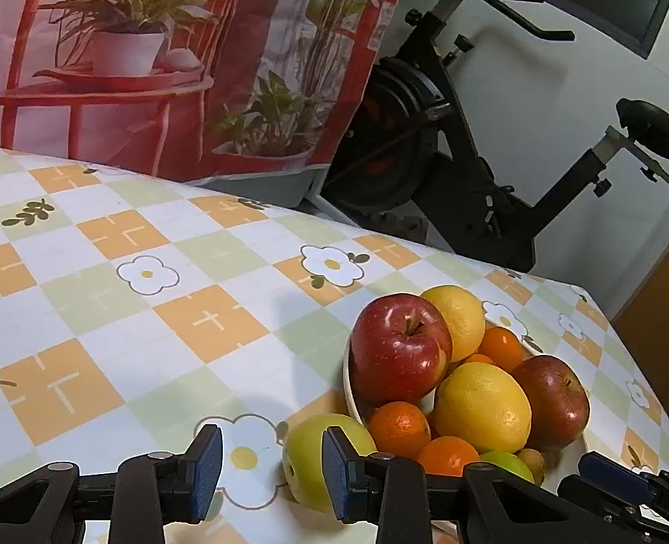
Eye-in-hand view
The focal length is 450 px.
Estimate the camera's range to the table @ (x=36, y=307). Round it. The camera is 23 centimeters from the table @ (x=36, y=307).
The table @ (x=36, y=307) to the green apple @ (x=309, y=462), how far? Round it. Around 19 centimeters, point to point.
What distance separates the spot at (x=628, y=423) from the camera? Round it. Somewhere near 37 centimeters.
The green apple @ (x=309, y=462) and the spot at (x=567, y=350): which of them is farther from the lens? The more distant is the spot at (x=567, y=350).
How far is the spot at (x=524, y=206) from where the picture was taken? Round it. Around 112 centimeters.
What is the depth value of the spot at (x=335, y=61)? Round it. Looks like 107 centimeters.
